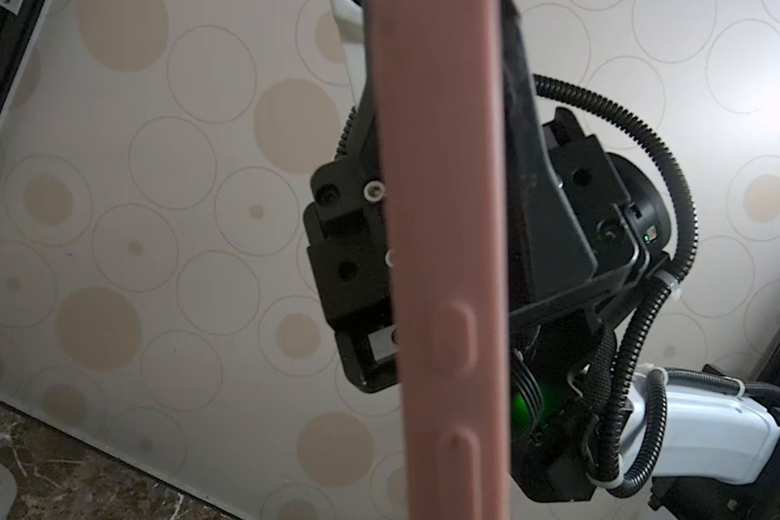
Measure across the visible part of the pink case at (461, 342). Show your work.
Real span ≈ 1.1 cm
Edges: (398, 345), (506, 340)
Span in pixels = √((506 − 398)² + (345 − 340)²) = 108 px
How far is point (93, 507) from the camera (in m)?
0.580
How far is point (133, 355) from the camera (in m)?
0.709
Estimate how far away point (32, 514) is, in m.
0.536
